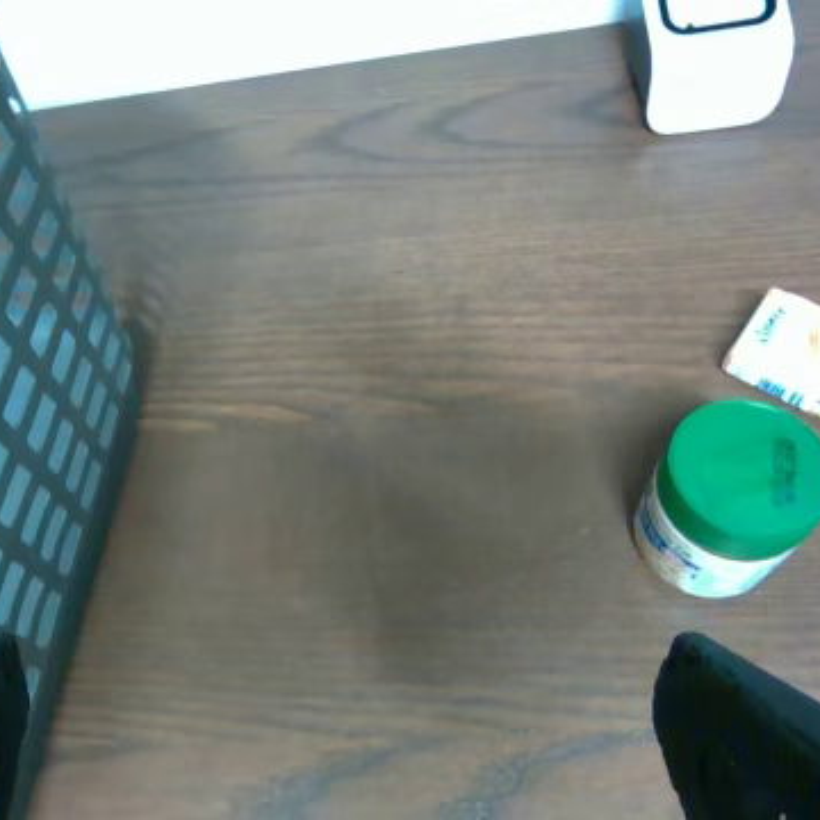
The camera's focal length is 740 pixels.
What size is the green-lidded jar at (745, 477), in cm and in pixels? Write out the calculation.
Actual size ≈ 9.7 cm
Edge pixels: (654, 570), (802, 421)
Size in pixels = sqrt((802 - 654)^2 + (570 - 421)^2) = 210 px
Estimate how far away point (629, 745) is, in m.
0.34
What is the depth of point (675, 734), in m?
0.09
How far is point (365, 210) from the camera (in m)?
0.53
